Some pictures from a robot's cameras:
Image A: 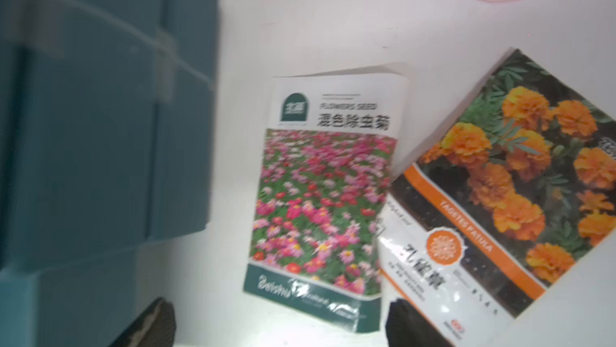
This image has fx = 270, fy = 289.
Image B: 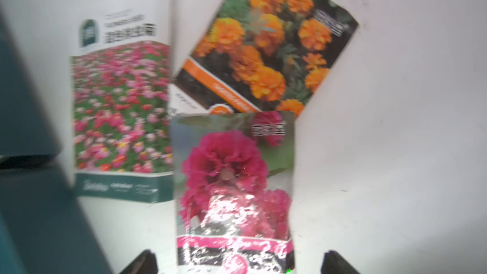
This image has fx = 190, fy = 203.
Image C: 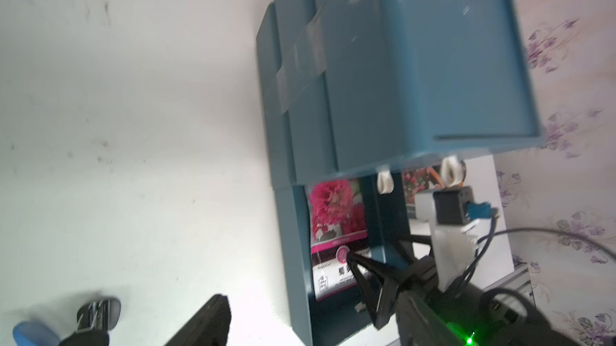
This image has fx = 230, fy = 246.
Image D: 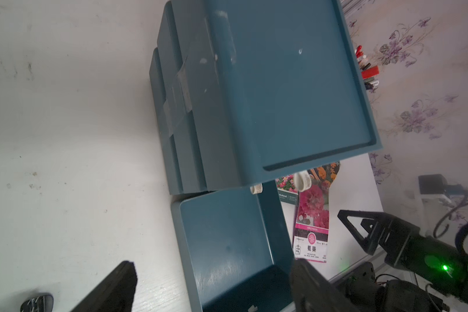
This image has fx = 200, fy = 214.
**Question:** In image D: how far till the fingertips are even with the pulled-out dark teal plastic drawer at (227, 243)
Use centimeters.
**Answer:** 19.4 centimetres.

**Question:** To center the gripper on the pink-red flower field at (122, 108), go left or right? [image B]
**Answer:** Left.

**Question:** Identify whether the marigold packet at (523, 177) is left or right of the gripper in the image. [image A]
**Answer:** Right.

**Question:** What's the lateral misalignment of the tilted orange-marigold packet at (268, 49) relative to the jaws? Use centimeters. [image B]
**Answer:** Right by 2.8 centimetres.

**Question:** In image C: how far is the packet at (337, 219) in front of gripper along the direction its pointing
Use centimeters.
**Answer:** 22.6 centimetres.

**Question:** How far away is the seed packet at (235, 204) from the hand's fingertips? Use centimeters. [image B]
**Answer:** 7.9 centimetres.

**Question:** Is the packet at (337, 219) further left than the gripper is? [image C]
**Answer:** Nope.

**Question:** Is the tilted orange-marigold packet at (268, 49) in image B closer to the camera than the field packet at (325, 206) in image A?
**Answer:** Yep.

